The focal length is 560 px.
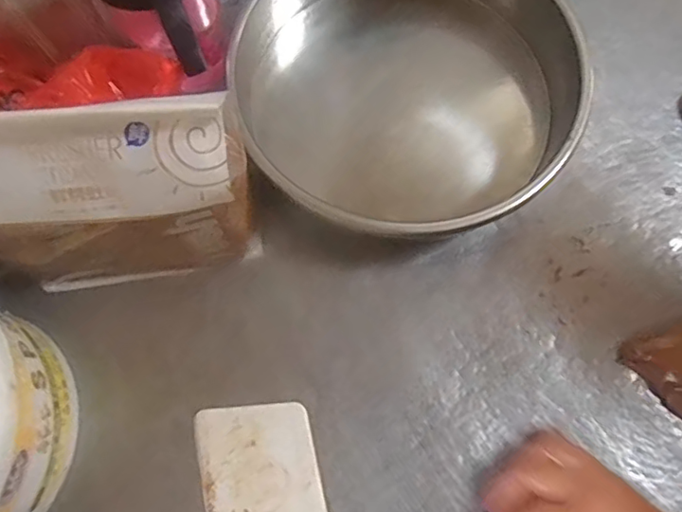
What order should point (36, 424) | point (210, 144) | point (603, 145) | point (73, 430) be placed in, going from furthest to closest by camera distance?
point (603, 145) > point (73, 430) > point (36, 424) > point (210, 144)

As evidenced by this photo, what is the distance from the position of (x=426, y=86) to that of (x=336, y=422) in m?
0.369

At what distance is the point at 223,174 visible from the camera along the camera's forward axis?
1.252 feet

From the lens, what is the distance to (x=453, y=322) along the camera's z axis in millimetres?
508

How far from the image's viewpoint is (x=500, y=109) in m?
0.620

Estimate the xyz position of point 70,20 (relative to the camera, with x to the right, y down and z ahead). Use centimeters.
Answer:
(-24.3, -21.1, 47.0)

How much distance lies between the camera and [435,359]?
0.502 meters

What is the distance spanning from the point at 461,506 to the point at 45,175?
403 millimetres

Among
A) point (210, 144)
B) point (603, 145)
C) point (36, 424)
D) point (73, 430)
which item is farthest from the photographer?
point (603, 145)

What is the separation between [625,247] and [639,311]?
58 millimetres

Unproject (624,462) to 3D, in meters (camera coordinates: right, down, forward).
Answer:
(0.229, 0.164, 0.480)

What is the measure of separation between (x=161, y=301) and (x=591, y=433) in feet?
1.257

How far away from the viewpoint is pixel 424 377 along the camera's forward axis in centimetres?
49.9

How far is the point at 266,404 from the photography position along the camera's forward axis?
49.0 cm

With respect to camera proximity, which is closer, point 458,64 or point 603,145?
point 603,145

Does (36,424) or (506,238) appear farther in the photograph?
(506,238)

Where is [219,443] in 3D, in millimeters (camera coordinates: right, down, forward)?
(-102, 153, 482)

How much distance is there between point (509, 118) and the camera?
0.620 m

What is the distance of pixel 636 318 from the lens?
51.0cm

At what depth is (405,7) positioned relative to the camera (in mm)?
591

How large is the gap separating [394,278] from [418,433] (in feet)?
0.428

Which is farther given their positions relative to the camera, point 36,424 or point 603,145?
point 603,145

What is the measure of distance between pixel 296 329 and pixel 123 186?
0.198m
